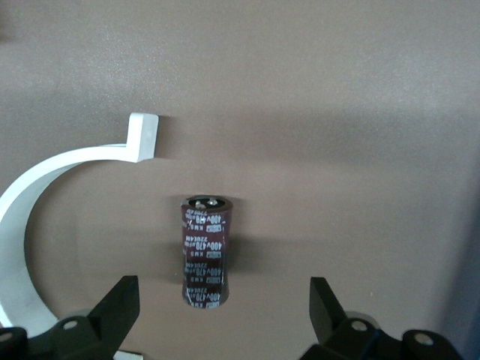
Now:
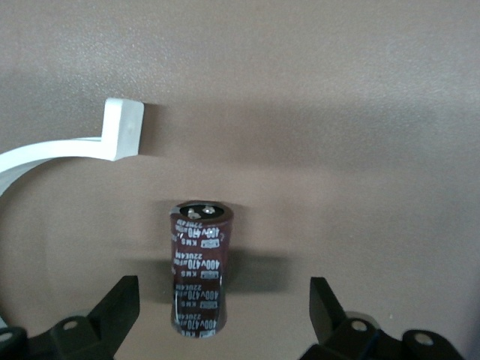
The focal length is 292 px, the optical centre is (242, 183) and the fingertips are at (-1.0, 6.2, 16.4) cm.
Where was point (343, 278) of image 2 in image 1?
[328, 261]
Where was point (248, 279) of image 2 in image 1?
[247, 260]
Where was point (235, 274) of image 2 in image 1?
[235, 257]
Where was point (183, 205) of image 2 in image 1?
[191, 198]
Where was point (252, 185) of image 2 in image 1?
[248, 182]
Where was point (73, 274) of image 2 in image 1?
[100, 258]
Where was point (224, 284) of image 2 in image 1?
[226, 263]
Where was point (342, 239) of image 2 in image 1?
[326, 227]
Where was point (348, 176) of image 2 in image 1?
[329, 173]
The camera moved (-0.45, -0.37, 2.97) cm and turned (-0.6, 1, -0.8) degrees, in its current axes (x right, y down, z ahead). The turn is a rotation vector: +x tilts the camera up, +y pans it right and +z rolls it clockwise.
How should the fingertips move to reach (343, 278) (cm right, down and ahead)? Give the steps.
Match in image 1: (328, 261)
Lens distortion: small
Corrected for the turn = (328, 261) rotated by (0.6, -1, 0.8) degrees = (321, 259)
Parallax in x = 321 - 343 = -22 px
Pixels from centre = 321 - 242 = 79 px
Depth = (focal length · move right - pixels from centre · move ahead) / parallax = (292 · (-0.45) - 79 · 2.97) / (-22) = (-131.4 - 234.63) / (-22) = -366.03 / (-22) = 16.6 cm
Right of the camera = (x - centre x) · depth / focal length = (343 - 242) · 16.6 / 292 = 5.7 cm
Down from the camera = (y - centre y) · depth / focal length = (278 - 183) · 16.6 / 292 = 5.4 cm
Offset = (right, down, depth) - fingertips = (5.7, 5.4, 16.6) - (-1.0, 6.2, 16.4) = (6.7, -0.8, 0.2) cm
Is that point where the fingertips would close? no
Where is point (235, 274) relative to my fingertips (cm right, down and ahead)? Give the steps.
Match in image 1: (235, 257)
Lens distortion: small
Corrected for the turn = (235, 257) rotated by (0.6, -1, 0.8) degrees = (229, 254)
Parallax in y = 254 - 274 = -20 px
Pixels from centre = 254 - 183 = 71 px
Depth = (focal length · move down - pixels from centre · move ahead) / parallax = (292 · (-0.37) - 71 · 2.97) / (-20) = (-108.04 - 210.87) / (-20) = -318.91 / (-20) = 15.9 cm
Right of the camera = (x - centre x) · depth / focal length = (235 - 242) · 15.9 / 292 = -0.4 cm
Down from the camera = (y - centre y) · depth / focal length = (274 - 183) · 15.9 / 292 = 5.0 cm
Offset = (right, down, depth) - fingertips = (-0.4, 5.0, 15.9) - (-1.0, 6.2, 16.4) = (0.6, -1.2, -0.5) cm
Is that point where the fingertips would close? maybe
